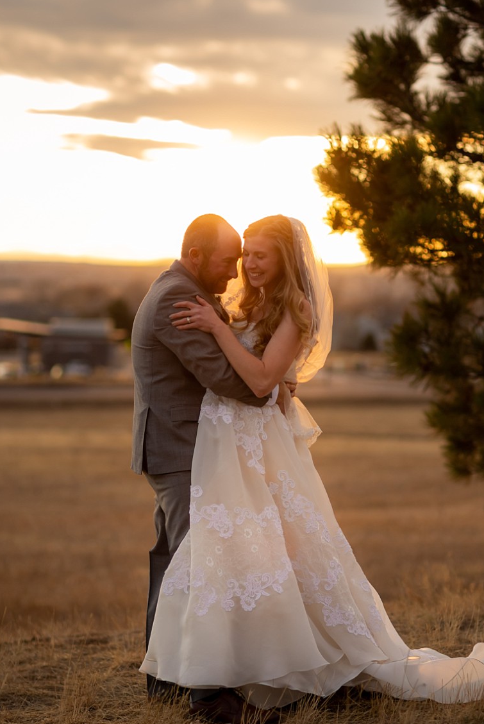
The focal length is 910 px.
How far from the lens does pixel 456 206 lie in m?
6.85

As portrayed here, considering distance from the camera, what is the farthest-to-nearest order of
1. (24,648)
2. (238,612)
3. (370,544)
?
(370,544)
(24,648)
(238,612)

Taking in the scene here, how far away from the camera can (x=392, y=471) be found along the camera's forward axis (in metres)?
30.7

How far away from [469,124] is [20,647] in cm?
487

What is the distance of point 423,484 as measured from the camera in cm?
2790

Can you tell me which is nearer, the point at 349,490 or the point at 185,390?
the point at 185,390

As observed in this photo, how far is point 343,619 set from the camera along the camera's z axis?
14.5 feet

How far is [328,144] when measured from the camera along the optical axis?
7.13 m

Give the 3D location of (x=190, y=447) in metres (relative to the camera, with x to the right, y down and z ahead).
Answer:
(-0.25, 0.42, 4.44)

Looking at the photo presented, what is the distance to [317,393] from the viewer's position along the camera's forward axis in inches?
2647

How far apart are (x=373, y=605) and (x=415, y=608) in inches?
89.7

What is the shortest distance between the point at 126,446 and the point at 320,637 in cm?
3351

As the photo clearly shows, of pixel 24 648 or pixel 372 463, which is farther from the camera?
pixel 372 463

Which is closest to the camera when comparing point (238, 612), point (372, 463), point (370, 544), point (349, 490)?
point (238, 612)

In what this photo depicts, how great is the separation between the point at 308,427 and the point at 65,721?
184 cm

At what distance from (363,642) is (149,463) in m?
1.35

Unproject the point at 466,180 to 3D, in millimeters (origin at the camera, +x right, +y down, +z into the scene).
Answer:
(1785, -1443, 7123)

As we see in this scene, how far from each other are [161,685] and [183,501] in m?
0.95

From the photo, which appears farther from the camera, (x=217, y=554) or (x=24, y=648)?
(x=24, y=648)

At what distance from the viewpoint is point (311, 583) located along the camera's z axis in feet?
14.6

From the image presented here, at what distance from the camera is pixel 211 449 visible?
4416 mm

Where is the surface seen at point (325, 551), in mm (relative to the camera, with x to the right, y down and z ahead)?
(412, 932, 4503)

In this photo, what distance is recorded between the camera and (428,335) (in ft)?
25.2
